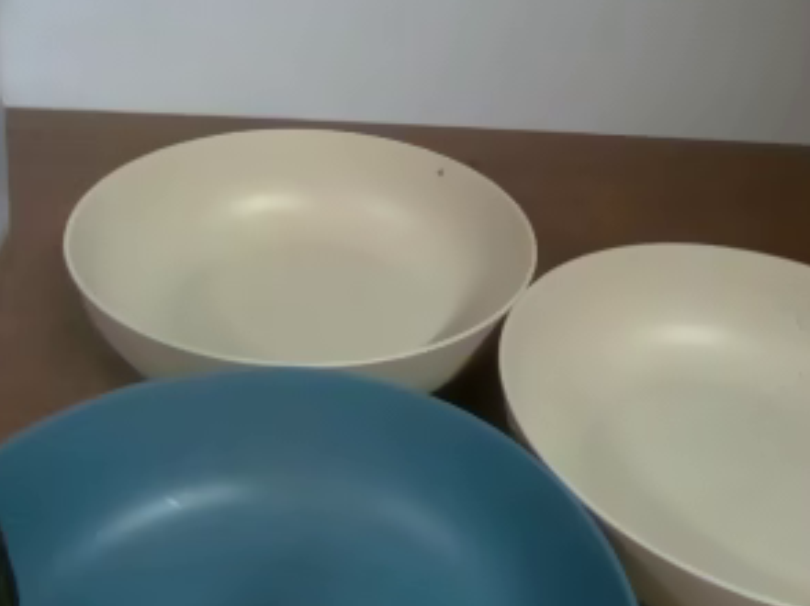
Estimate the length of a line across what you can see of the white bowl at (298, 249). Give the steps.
Physical size ≈ 19.8 cm
Edge pixels: (64, 244), (532, 268)
Size in the image = √((532 − 64)² + (268 − 244)²) = 469 px
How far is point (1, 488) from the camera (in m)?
0.253
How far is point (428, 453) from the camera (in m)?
0.299
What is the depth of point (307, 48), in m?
0.595
